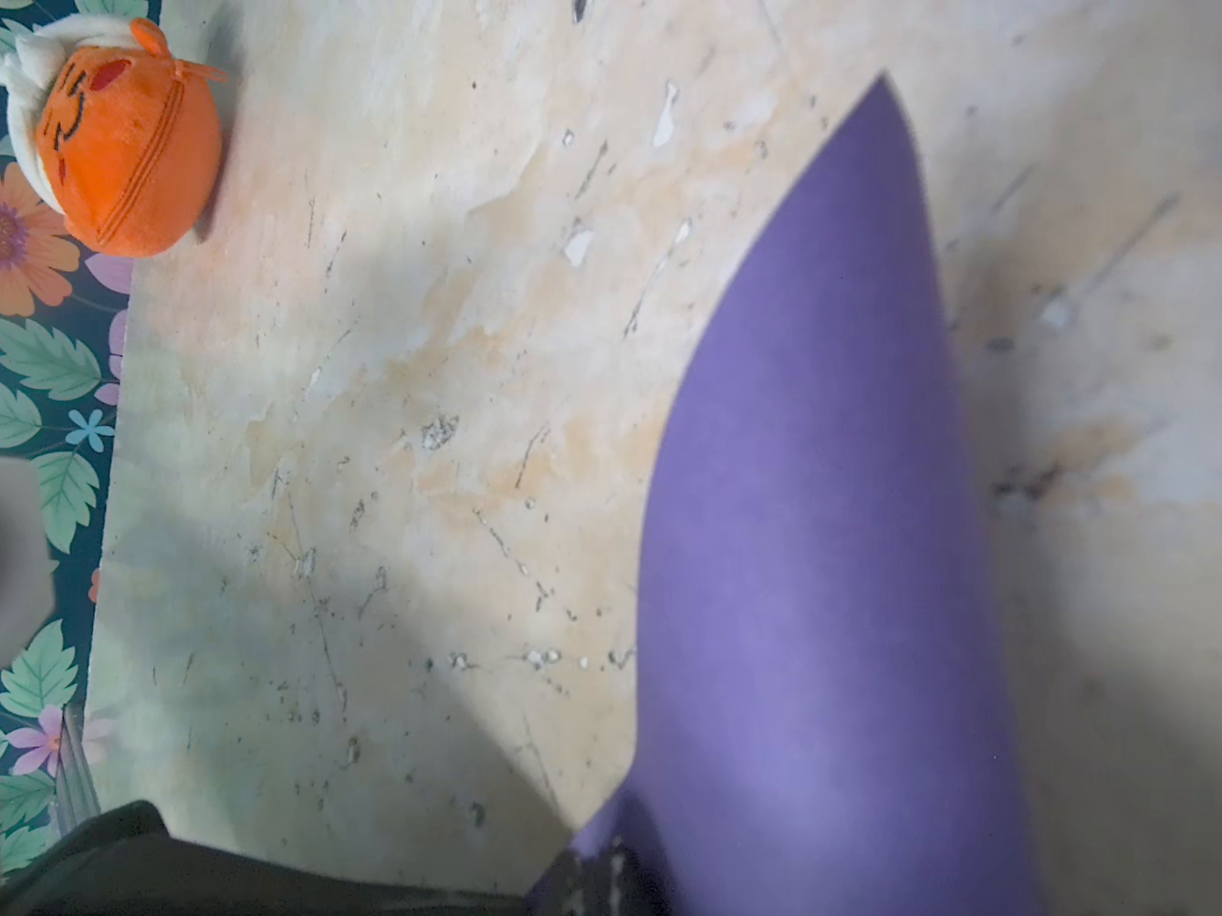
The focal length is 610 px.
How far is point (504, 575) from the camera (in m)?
0.12
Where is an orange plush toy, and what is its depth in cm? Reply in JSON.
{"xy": [116, 134], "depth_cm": 25.1}
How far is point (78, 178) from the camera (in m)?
0.26
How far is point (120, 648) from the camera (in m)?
0.35
